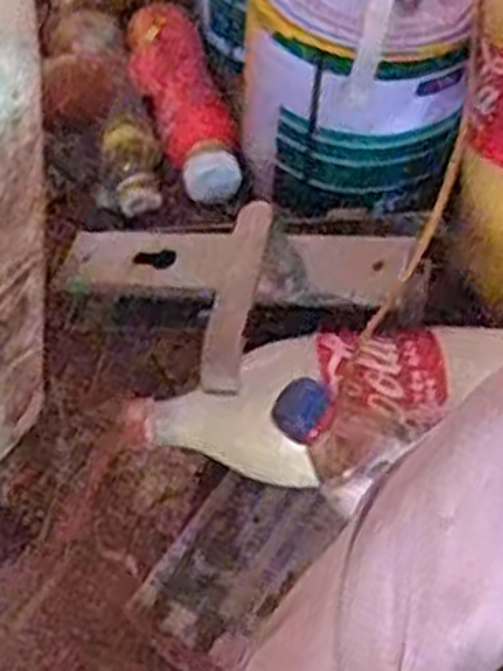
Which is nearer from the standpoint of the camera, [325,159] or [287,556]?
[287,556]

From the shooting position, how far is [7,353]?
56.1cm

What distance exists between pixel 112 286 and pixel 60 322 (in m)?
0.046

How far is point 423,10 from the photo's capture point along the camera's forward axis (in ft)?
2.105

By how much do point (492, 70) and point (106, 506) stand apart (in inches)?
13.65

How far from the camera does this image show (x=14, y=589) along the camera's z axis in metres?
0.623

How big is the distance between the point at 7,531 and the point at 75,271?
0.579ft

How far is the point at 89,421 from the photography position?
672 millimetres

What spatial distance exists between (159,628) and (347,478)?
15.9 cm

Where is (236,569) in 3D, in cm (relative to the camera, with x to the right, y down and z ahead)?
(-0.9, 13.8, 61.7)

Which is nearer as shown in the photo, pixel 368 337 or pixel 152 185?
pixel 368 337

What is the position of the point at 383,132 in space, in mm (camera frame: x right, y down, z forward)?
(82, -125, 647)

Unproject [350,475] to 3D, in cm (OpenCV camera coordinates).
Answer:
(4.9, 7.0, 51.8)

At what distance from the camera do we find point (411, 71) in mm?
623

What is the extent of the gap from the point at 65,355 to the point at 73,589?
157mm

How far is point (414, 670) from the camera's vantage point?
0.324 metres

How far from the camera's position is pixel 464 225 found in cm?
65.4

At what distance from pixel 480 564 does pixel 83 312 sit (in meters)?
0.421

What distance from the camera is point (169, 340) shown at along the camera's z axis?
66.6 cm

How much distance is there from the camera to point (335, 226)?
650mm
